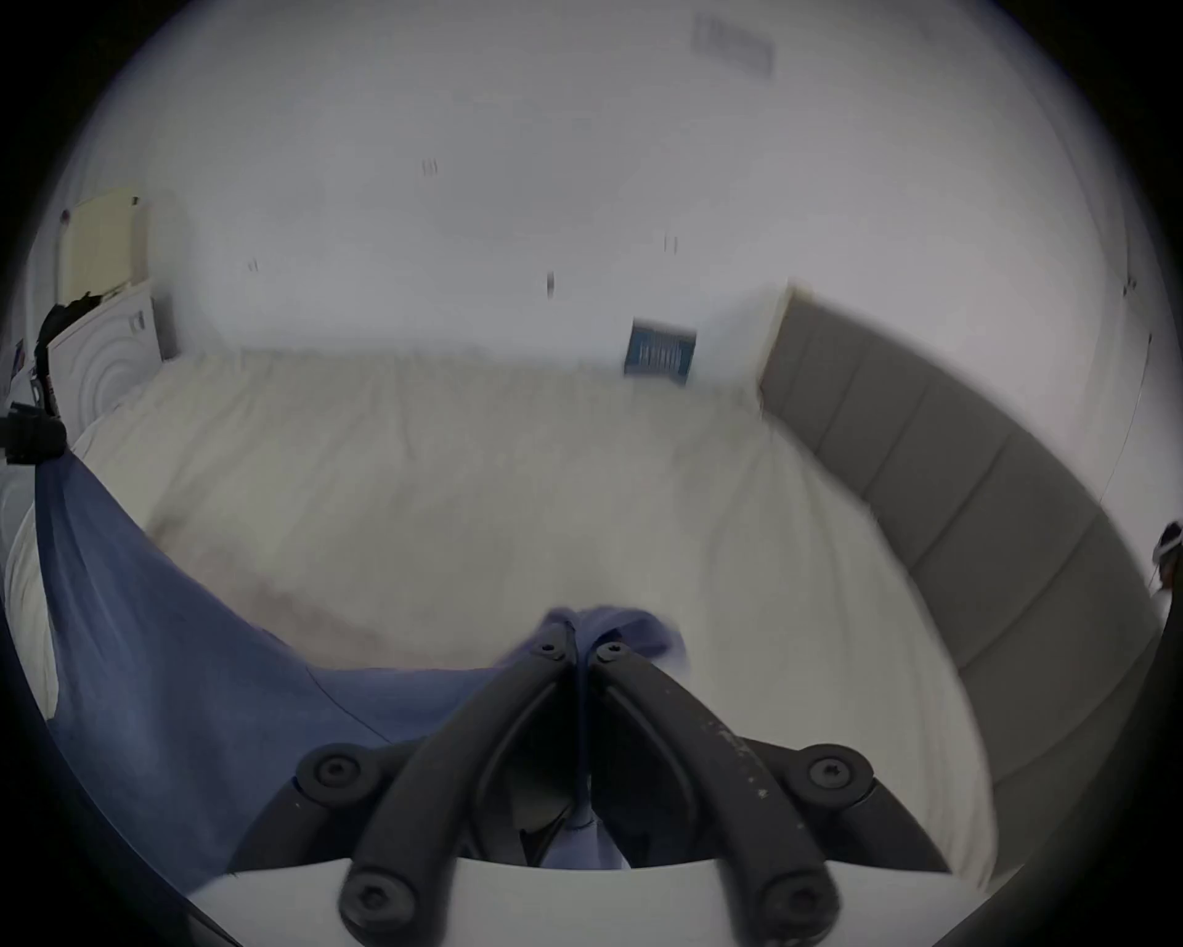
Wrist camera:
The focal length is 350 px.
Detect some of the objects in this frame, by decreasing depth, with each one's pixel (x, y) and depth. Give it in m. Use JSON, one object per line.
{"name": "dark blue box", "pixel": [652, 349], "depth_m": 0.893}
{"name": "white bed sheet", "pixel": [384, 510], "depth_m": 0.355}

